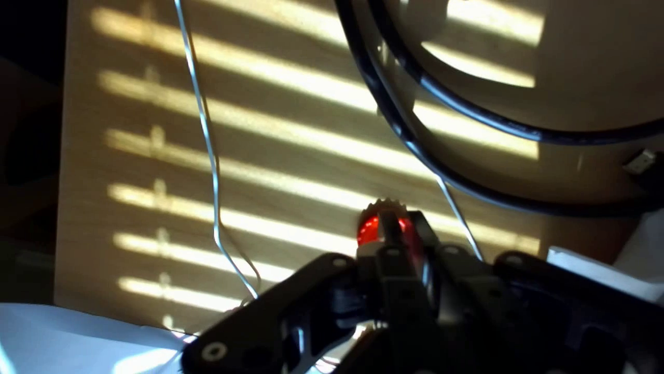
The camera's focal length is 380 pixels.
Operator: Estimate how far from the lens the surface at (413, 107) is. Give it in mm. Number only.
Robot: 195
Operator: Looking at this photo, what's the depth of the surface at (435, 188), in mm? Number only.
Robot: 210
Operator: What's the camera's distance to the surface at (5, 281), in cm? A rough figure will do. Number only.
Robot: 82
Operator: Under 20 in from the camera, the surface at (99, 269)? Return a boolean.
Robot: true
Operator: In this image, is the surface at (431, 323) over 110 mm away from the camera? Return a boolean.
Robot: false
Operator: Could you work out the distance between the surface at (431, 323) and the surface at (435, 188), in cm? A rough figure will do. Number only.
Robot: 13
